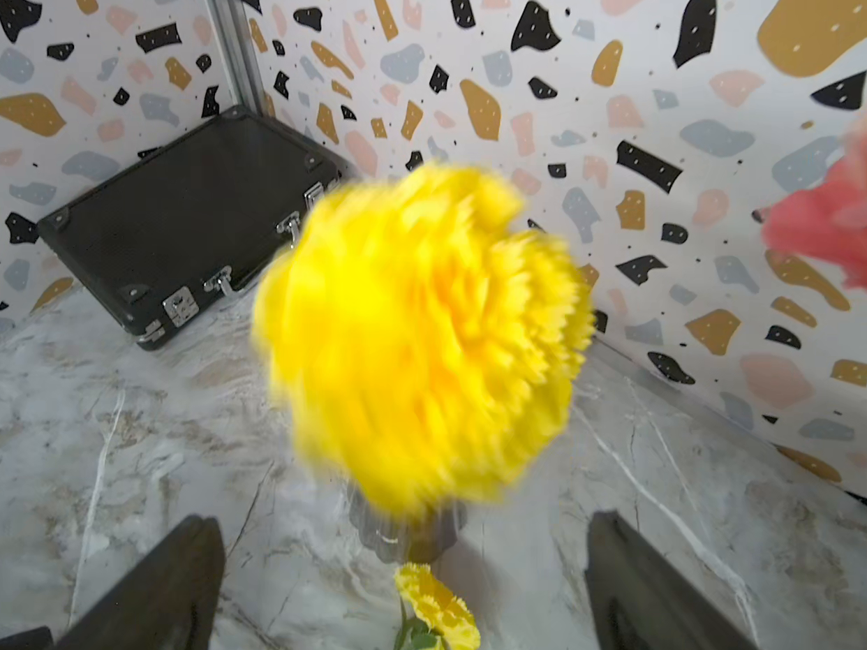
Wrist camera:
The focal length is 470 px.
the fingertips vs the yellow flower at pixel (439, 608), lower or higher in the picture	higher
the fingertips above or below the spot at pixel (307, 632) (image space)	above
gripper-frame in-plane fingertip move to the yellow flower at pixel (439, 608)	2.3 cm right; 25.6 cm down
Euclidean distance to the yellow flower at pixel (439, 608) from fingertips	28.9 cm
